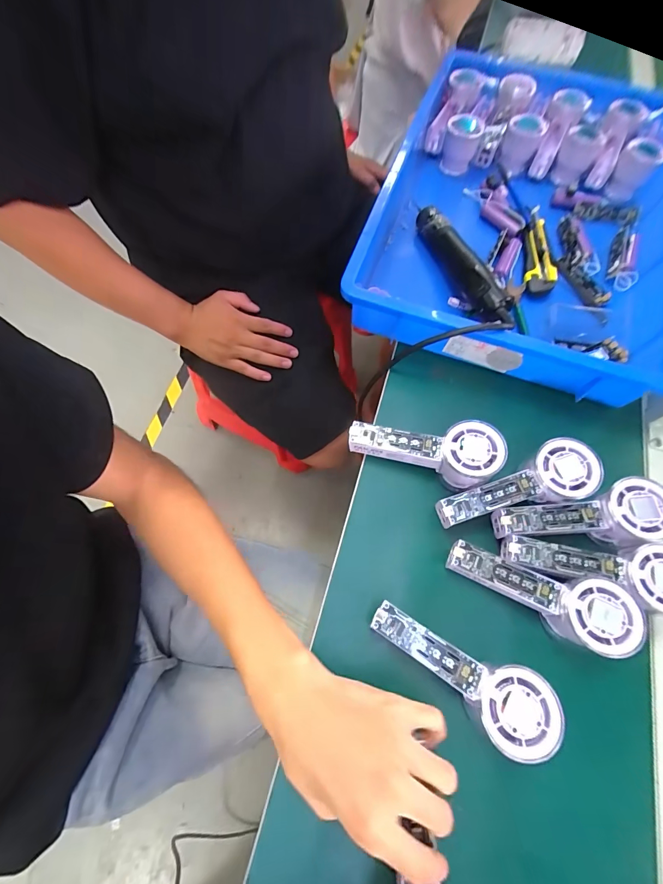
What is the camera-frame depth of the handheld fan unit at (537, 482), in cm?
36.0
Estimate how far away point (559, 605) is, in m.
0.30
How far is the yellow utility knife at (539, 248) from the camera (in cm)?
49.7
